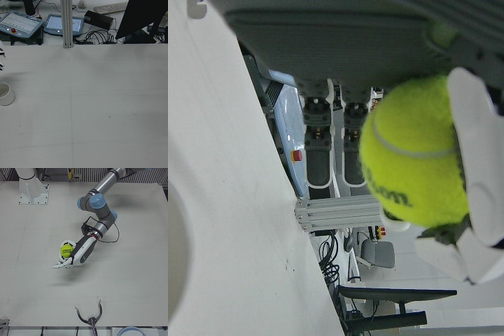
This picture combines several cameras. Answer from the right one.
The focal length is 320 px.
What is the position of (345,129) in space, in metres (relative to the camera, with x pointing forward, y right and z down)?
(0.198, 0.006, -0.023)

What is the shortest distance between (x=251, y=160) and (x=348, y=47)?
427 millimetres

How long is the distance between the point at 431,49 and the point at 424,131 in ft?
0.08

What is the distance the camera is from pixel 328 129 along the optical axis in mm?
188

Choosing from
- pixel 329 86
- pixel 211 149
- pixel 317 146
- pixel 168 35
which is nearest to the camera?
pixel 329 86

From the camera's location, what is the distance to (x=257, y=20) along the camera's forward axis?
81 mm

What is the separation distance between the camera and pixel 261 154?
1.729 ft

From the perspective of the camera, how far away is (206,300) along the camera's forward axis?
354mm

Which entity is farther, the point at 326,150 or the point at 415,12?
the point at 326,150

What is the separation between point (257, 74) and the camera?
59.8 centimetres

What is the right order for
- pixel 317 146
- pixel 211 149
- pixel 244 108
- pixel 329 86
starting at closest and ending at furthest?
pixel 329 86
pixel 317 146
pixel 211 149
pixel 244 108

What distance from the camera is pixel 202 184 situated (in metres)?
0.37

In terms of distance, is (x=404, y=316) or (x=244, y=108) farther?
(x=404, y=316)

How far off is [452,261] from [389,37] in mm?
69

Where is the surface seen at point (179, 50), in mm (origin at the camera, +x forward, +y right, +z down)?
(352, -165, -124)

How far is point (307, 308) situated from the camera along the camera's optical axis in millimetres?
677

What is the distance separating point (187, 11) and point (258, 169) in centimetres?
23.1

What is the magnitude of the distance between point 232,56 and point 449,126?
43.9 cm

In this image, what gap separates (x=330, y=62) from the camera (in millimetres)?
91

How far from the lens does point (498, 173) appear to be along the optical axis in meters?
0.07

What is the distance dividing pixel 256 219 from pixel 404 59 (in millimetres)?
435

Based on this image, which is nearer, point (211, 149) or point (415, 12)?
point (415, 12)

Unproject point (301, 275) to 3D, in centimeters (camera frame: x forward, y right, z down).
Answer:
(66.3, -6.8, 21.8)
